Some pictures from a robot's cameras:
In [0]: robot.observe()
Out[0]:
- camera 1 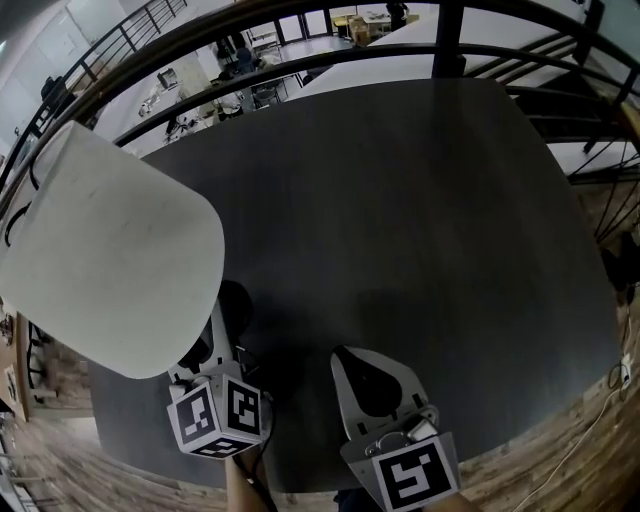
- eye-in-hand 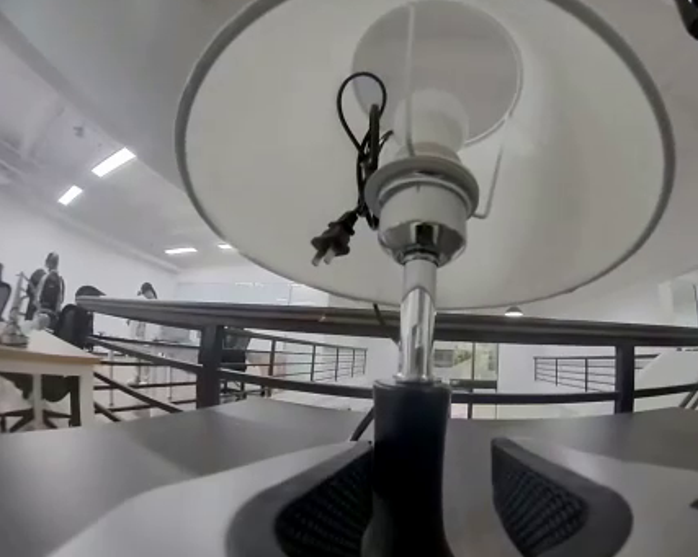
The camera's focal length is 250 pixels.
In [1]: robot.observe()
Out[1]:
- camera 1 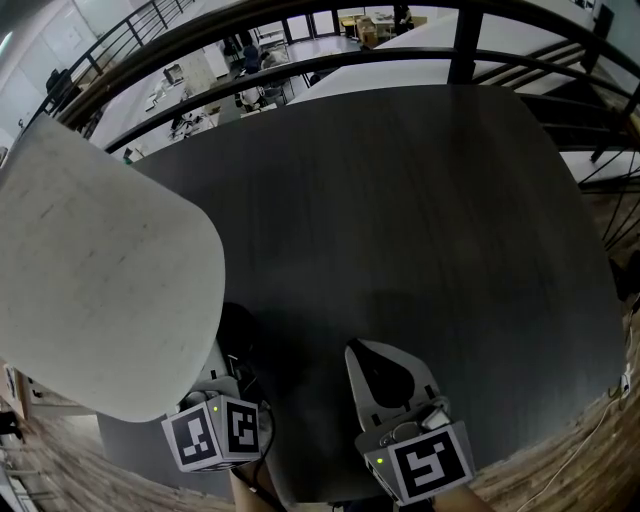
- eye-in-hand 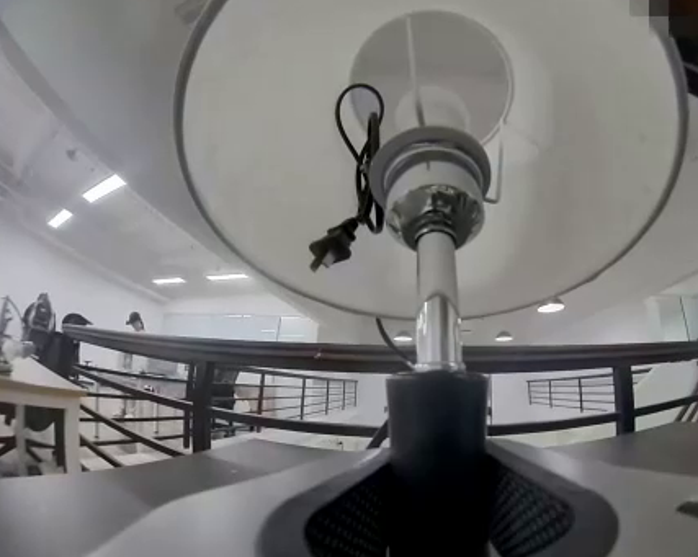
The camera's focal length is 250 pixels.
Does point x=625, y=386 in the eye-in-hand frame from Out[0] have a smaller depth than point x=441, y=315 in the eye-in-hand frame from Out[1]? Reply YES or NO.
NO
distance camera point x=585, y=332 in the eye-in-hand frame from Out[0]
approx. 48.8 cm
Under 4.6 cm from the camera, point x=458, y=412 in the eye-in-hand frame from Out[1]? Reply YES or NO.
NO
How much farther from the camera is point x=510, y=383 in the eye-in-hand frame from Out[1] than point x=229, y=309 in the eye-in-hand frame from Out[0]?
395.9 cm
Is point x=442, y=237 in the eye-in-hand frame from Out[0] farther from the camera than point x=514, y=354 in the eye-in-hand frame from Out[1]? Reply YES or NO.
NO
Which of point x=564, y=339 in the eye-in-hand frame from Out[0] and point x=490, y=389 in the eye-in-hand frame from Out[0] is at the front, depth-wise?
point x=564, y=339 in the eye-in-hand frame from Out[0]
